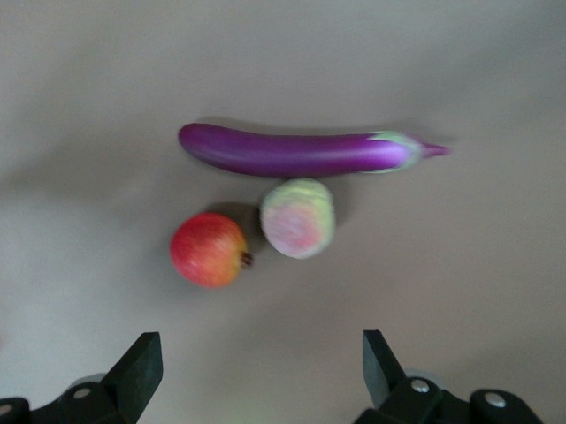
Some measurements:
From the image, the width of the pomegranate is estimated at 75 millimeters.
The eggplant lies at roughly 313 millimeters from the camera.
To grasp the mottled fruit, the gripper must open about 70 millimeters.
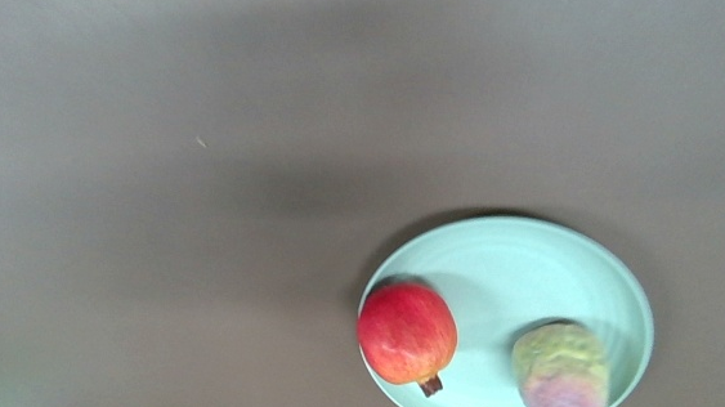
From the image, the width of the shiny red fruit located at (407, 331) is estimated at 77 millimeters.
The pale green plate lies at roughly 378 millimeters from the camera.
